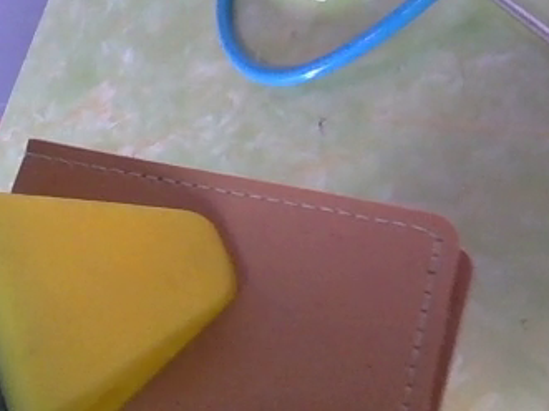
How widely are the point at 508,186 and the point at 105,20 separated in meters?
0.327

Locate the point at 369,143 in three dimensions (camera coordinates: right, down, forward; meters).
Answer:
(0.043, -0.028, 0.293)

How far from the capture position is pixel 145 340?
92 mm

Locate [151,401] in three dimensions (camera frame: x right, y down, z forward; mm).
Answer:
(-20, 31, 102)

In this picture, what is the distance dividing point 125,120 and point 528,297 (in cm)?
27.9

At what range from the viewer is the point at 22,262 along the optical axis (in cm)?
8.9

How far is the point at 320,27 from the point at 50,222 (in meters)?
0.266

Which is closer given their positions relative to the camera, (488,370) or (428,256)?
(428,256)

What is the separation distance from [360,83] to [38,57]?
0.303 meters

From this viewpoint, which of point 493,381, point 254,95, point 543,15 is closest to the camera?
point 493,381

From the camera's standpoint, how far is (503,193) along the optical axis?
0.802 ft

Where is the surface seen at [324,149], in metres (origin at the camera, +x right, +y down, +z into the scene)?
(0.024, -0.026, 0.307)

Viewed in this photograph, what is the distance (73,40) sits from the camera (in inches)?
19.24

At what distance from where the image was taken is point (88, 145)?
0.433m

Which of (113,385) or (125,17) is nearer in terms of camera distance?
(113,385)

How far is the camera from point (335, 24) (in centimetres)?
33.0

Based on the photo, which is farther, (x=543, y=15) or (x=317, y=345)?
(x=543, y=15)

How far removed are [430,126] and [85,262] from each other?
0.209 meters

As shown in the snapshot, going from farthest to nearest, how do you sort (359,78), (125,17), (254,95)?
(125,17)
(254,95)
(359,78)

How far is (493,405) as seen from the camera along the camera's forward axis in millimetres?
219

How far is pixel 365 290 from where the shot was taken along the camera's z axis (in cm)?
9.8

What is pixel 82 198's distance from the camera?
0.117 metres

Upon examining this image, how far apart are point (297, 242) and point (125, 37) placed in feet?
1.238
